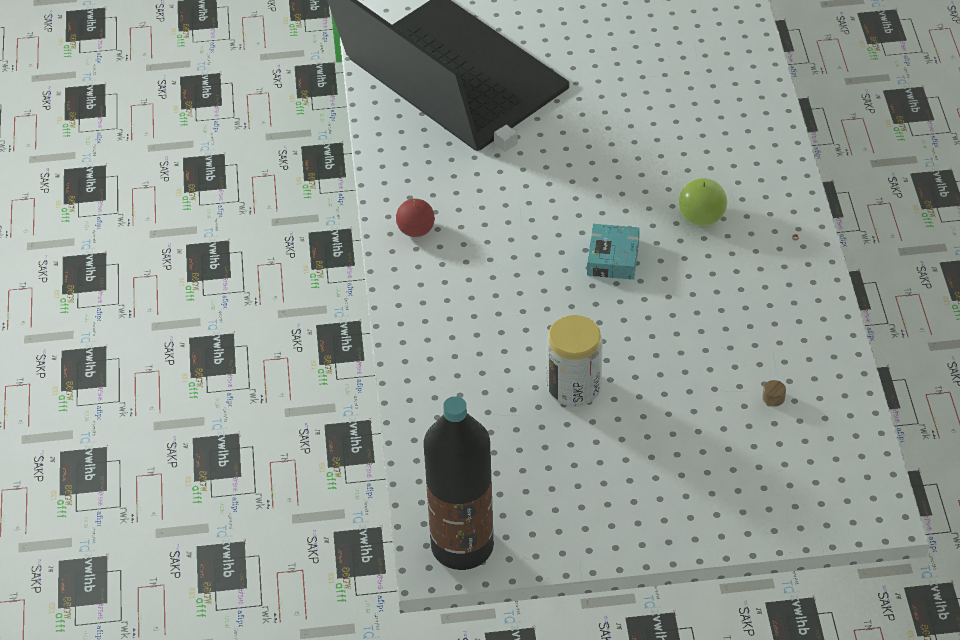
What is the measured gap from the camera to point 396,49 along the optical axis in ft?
11.693

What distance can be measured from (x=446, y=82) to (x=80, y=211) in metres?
1.327

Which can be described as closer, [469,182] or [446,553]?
[446,553]

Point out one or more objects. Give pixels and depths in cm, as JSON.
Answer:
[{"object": "box", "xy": [613, 251], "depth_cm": 343.1}, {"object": "bottle", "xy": [459, 488], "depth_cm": 295.0}]

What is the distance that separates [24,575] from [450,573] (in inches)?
47.05

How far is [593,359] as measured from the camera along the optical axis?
3.202 meters

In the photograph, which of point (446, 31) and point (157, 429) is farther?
point (157, 429)

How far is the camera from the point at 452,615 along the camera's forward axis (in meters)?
3.920

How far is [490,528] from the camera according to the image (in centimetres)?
306.5

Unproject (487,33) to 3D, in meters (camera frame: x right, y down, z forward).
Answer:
(0.013, -0.484, 3.785)

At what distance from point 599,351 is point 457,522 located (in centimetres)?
36.3

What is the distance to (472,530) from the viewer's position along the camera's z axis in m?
3.028

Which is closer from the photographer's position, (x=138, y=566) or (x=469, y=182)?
(x=469, y=182)

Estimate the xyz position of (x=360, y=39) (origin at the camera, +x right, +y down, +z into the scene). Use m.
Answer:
(-0.195, -0.458, 3.658)

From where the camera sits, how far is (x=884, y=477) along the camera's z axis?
3179mm

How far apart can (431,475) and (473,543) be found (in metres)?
0.148

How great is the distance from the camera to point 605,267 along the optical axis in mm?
3420

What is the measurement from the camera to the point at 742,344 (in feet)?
10.971
